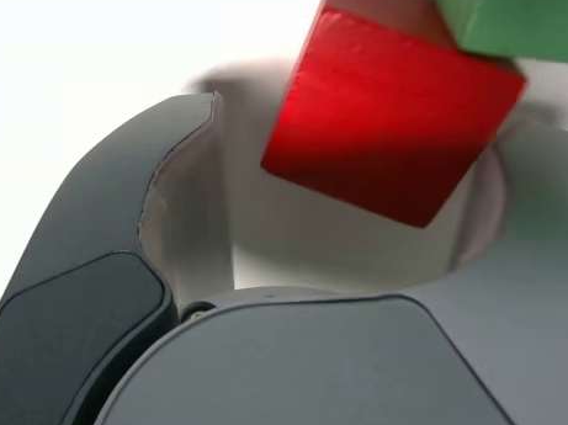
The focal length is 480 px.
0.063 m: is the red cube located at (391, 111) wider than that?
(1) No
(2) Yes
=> (1)
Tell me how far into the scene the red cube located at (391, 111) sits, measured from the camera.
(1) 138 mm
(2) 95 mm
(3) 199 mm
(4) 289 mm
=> (2)
